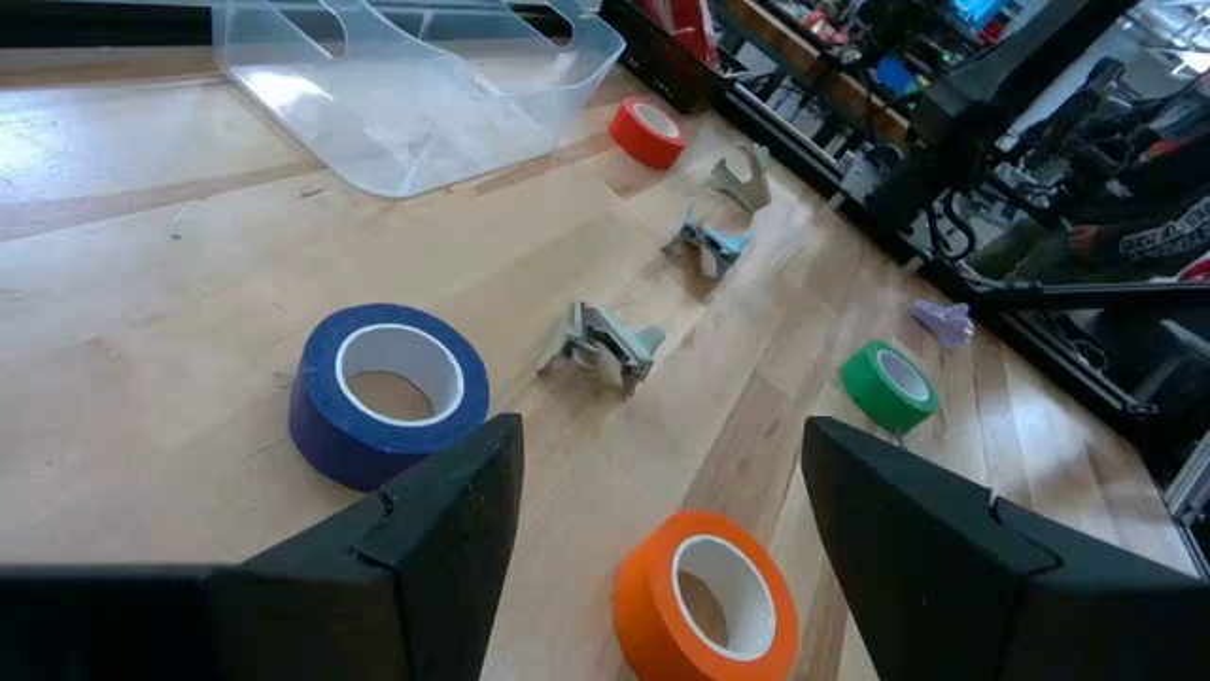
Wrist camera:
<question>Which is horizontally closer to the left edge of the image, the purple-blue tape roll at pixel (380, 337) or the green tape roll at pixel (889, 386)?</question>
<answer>the purple-blue tape roll</answer>
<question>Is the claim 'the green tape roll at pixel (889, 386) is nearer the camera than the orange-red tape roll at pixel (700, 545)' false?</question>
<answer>yes</answer>
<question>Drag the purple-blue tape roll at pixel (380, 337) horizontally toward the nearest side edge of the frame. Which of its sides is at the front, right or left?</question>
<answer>left</answer>
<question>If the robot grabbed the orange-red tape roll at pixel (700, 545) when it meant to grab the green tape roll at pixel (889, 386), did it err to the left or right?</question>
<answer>left</answer>
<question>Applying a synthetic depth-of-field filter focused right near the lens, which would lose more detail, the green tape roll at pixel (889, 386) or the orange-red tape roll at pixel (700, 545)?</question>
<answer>the green tape roll</answer>
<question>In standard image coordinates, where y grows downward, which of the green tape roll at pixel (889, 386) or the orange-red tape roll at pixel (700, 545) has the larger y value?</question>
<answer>the orange-red tape roll</answer>
